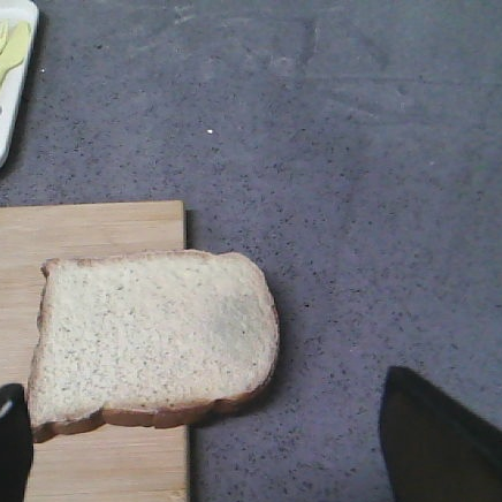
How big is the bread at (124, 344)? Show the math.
Physical span ≈ 13.8 cm
Edge pixels: (34, 351), (278, 333)
Span in the image = √((278 − 34)² + (351 − 333)²) = 245 px
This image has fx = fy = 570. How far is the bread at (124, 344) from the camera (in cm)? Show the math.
Depth = focal length × physical span ÷ span in the image = 570 × 13.8 ÷ 245 = 32.1 cm
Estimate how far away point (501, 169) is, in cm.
43.0
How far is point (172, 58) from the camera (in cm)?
53.7
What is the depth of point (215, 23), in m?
0.568
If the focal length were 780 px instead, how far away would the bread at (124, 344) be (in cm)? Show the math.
Depth = focal length × physical span ÷ span in the image = 780 × 13.8 ÷ 245 = 43.9 cm
